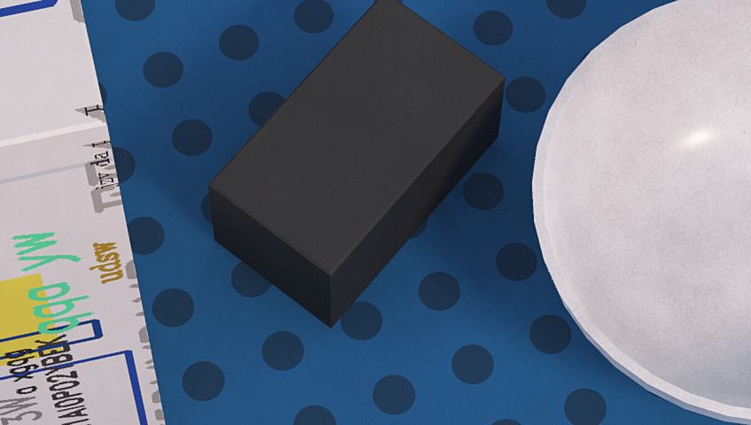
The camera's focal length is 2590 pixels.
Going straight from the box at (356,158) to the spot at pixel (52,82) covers 268 millimetres.
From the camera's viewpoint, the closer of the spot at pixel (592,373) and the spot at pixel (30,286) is the spot at pixel (30,286).
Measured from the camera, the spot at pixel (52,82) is 469 millimetres away.
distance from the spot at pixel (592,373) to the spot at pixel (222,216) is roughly 116 millimetres
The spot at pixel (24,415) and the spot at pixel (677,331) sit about 234 millimetres from each other.
